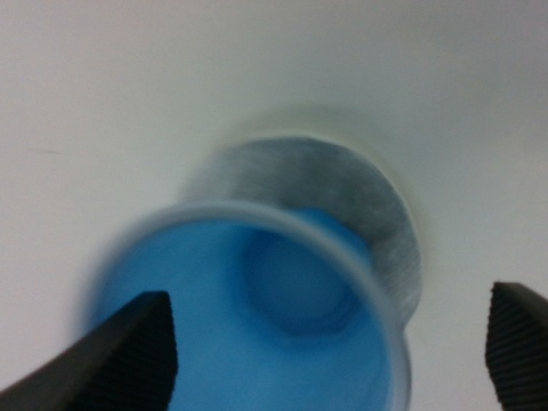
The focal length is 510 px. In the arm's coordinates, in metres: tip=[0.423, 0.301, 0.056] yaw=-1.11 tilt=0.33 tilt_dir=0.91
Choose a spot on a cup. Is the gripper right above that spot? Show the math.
Cup: pixel (277, 284)
Spot straight below the gripper: (352, 297)
Gap right in the image ≈ -0.025 m
Gap up in the image ≈ 0.004 m
Image right, in the arm's axes = (cos(yaw), sin(yaw)) = (cos(-1.11), sin(-1.11)) = (0.445, -0.896)
Image up, in the arm's axes = (-sin(yaw), cos(yaw)) = (0.896, 0.445)
Move = gap right × image right + gap up × image up = -0.025 × (0.445, -0.896) + 0.004 × (0.896, 0.445) = (-0.008, 0.024) m
Target = tip + move = (0.423, 0.301) + (-0.008, 0.024) = (0.415, 0.325) m
Length of the move = √((-0.008)² + 0.024²) = 0.025 m
Lined up (within 0.02 m)? 0.025 ≥ 0.02, so no
